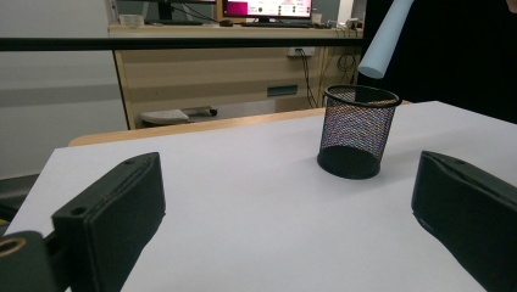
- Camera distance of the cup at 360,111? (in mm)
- ~285 mm
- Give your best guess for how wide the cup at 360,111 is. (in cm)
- ~7.4 cm
